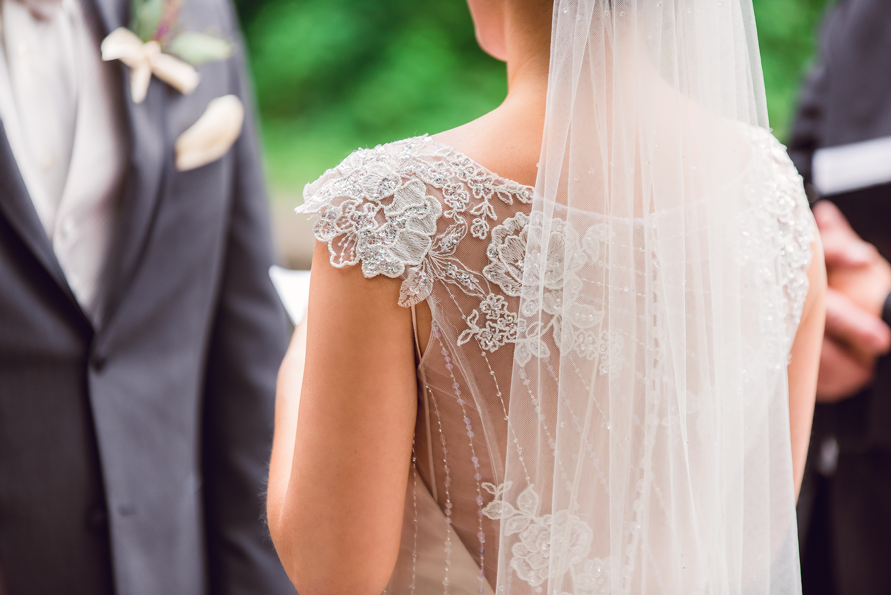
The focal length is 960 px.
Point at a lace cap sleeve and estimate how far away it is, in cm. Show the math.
Location: (373, 213)
Edges: (319, 177), (426, 253)
Apparent size = sqrt((426 - 319)^2 + (253 - 177)^2) = 131 px
Actual size ≈ 9.5 cm
Depth = focal length * actual size / apparent size = 960 * 9.5 / 131 = 69.6 cm
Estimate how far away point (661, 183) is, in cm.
74.1
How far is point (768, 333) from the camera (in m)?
0.80
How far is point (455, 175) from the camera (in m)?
0.70
